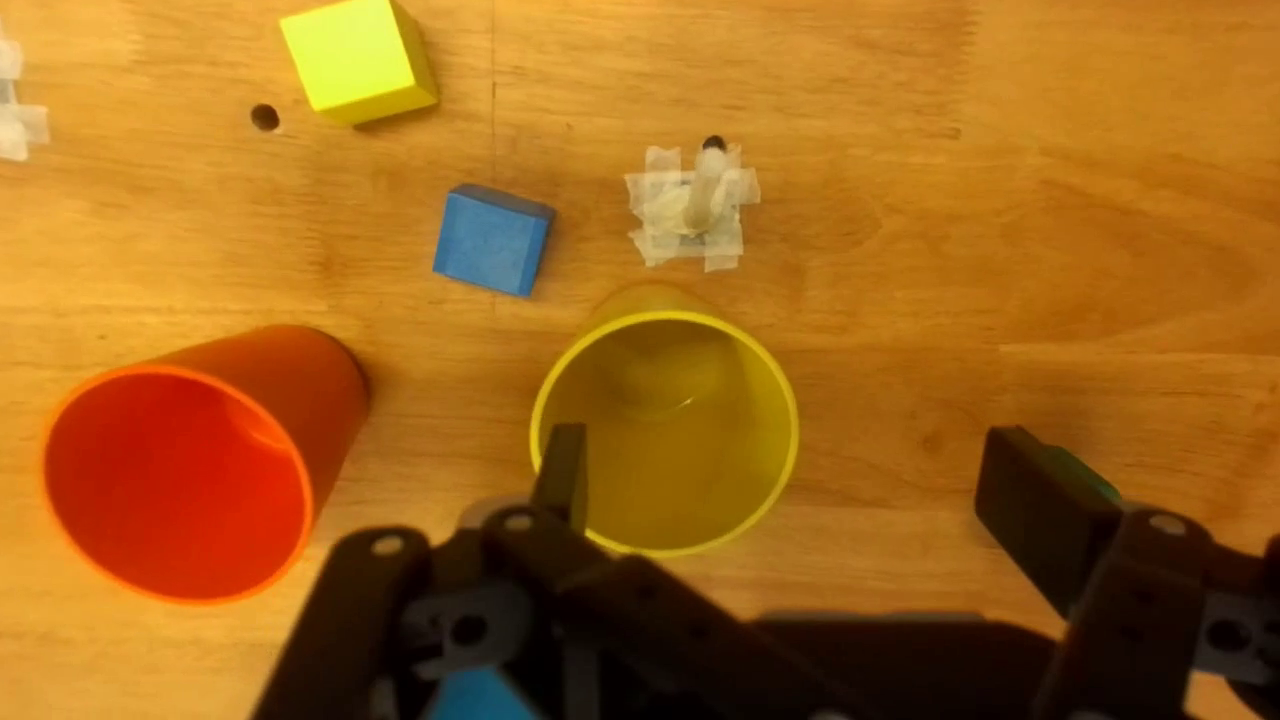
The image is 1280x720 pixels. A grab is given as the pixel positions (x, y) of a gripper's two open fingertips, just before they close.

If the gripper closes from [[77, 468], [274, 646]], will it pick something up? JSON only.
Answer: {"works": false, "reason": "slips"}

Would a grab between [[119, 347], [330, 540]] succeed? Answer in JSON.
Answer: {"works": true}

